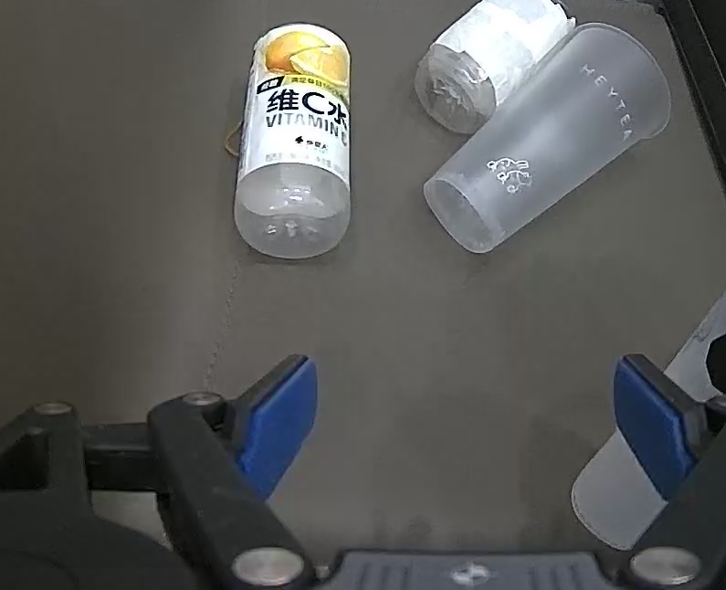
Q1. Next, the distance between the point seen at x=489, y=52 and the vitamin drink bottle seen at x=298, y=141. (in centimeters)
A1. Around 11.6cm.

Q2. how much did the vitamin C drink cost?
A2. can't tell from the photo

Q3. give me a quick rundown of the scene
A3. A gripper with blue pads is over a dull grey-brown surface. Ahead of it are a bottle with an orange-fruit label, a frosted plastic cup and a clear container with crumpled white material around it. Another pale, translucent item is partly hidden behind the right finger.

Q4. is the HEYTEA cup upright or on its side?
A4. on its side

